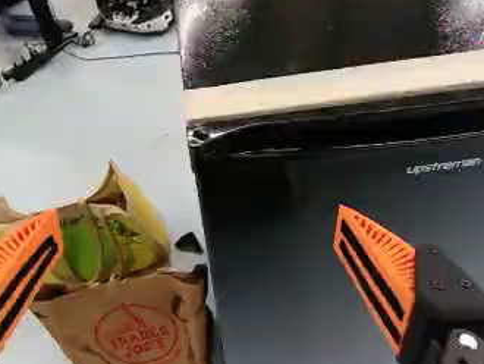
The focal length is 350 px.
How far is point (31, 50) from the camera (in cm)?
209.1
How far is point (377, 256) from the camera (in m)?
0.139
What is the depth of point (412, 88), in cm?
31.4
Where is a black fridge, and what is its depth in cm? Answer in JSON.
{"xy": [475, 166], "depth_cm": 33.2}
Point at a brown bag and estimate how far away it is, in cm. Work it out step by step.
Pixel: (132, 332)
Edges: (49, 331), (206, 327)
Size in pixels = √((206 - 49)² + (331 - 327)²) = 157 px
Physical size ≈ 32.8 cm
Depth = focal length × physical size / size in pixels = 350 × 32.8 / 157 = 73.1 cm
